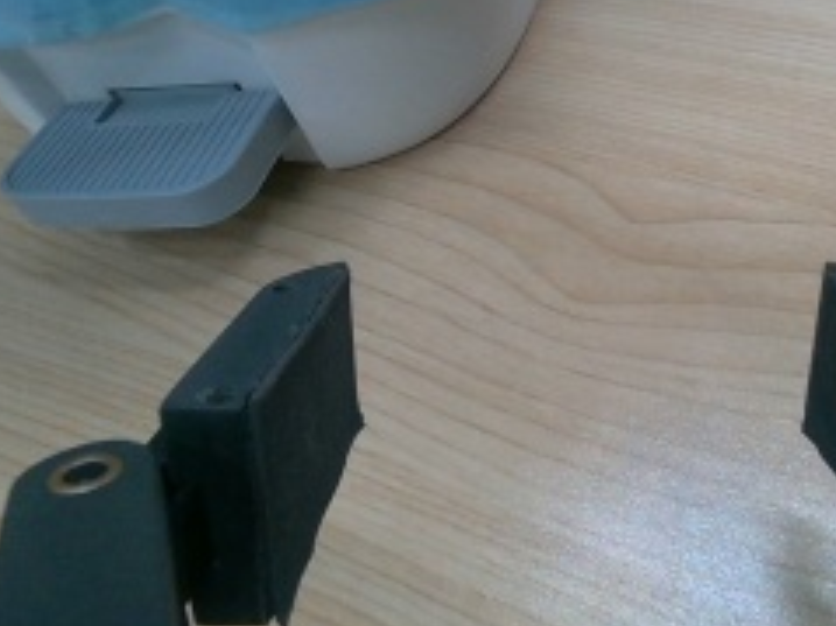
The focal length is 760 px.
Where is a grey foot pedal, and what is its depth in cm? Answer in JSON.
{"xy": [155, 159], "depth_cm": 17.7}
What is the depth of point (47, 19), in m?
0.161
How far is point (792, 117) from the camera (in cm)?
18.8
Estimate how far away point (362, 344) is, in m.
0.171
